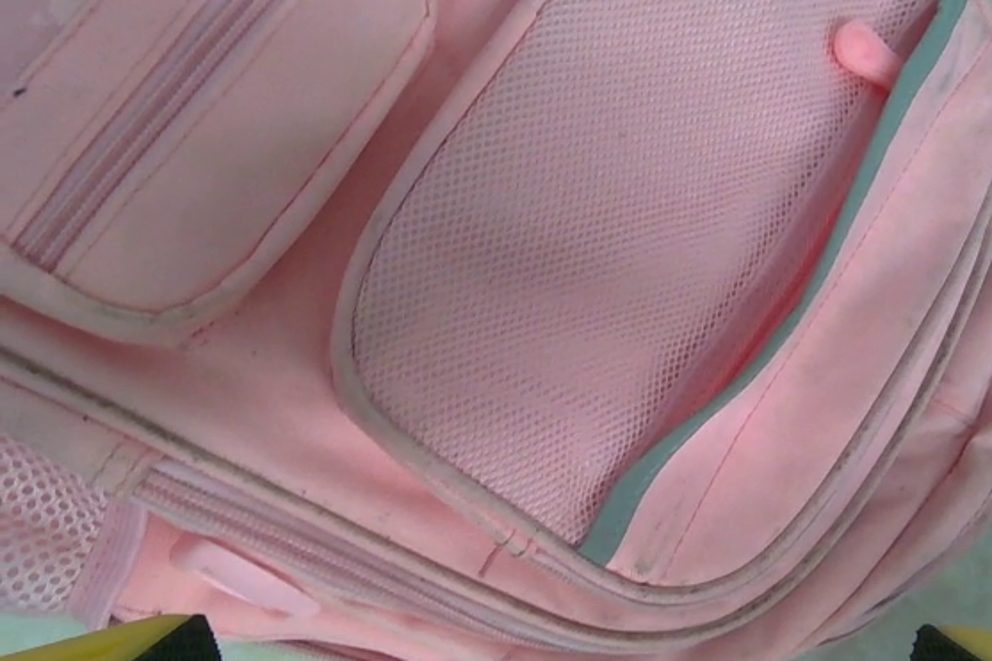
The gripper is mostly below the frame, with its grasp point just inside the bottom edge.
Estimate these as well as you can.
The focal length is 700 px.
Prompt: What direction, left or right, puts the gripper in line with the zip seen at 207,31? Tell me briefly.
Response: left

Prompt: How far are the tips of the gripper jaws from the bag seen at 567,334? Answer in a sentence.
Response: I'd put it at 3.6 inches.

Prompt: quick one: wrist camera frame, up or down for the fingers to point at the zip seen at 207,31
Answer in a sentence.
Response: Nudge it up.

Prompt: how much further forward from the jaw tips to the zip seen at 207,31
Tell me briefly.
Response: Roughly 3.4 inches ahead of the tips.

